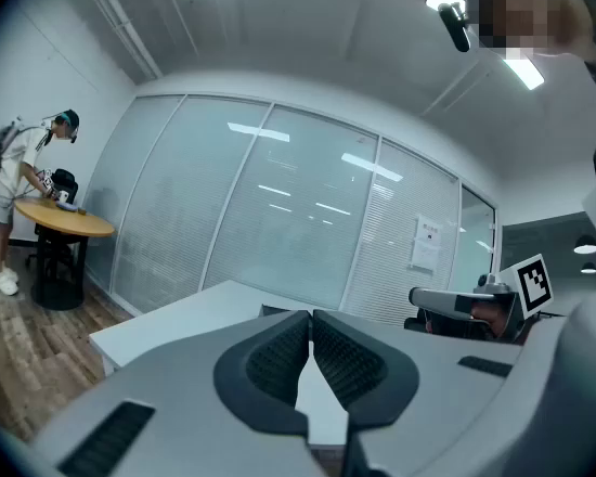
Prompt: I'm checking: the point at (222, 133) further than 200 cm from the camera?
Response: no

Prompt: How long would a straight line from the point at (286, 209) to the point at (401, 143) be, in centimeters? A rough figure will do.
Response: 147 cm

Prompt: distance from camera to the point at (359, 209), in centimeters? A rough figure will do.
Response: 138 cm

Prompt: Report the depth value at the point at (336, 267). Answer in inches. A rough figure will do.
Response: 52 in

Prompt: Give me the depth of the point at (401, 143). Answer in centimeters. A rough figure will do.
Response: 144 cm

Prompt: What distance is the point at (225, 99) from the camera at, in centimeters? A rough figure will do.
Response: 142 cm

